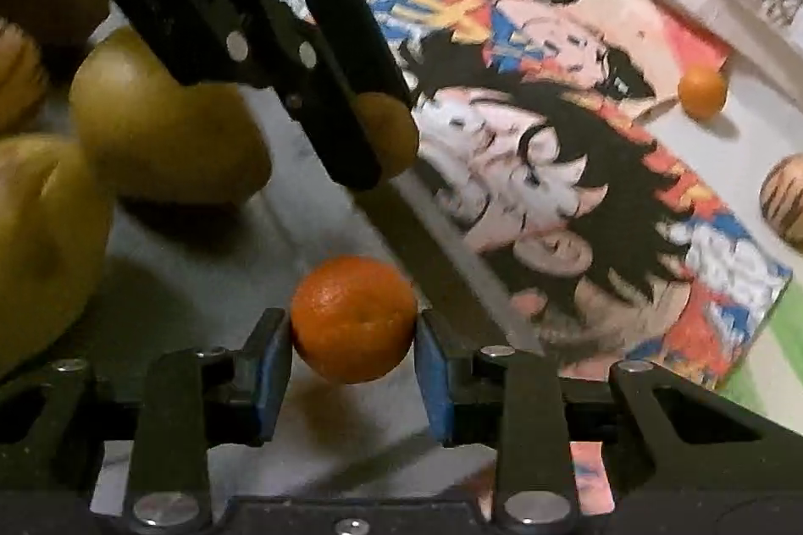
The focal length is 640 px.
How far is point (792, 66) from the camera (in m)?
0.358
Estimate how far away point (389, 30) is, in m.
0.342
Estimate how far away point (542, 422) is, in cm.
7.6
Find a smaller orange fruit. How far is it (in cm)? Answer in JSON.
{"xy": [352, 314], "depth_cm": 14.2}
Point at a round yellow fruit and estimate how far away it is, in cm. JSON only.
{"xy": [8, 264], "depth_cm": 13.1}
